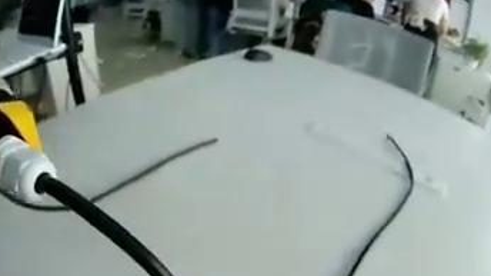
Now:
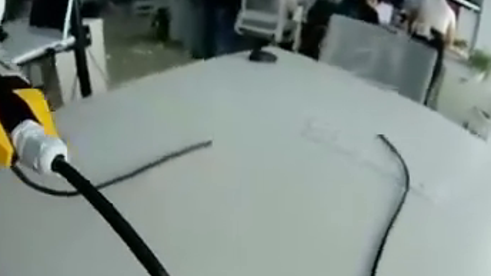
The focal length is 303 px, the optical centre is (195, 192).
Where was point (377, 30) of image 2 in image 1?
[372, 24]
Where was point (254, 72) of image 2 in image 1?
[248, 70]
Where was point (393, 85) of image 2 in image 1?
[389, 77]
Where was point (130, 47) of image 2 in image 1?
[123, 51]
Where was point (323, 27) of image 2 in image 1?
[315, 23]
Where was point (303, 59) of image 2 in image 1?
[297, 55]
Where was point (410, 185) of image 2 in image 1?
[414, 177]
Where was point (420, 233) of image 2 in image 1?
[425, 230]
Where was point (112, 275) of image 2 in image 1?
out of view
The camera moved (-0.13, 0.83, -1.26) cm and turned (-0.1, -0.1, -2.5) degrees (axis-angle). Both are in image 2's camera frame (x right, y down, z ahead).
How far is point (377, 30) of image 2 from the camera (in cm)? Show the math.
In image 1: (372, 24)
Lens distortion: too large to triangulate
Depth ≈ 86.3 cm
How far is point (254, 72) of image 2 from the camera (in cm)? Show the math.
In image 1: (248, 70)
Lens distortion: too large to triangulate
Depth ≈ 85.1 cm
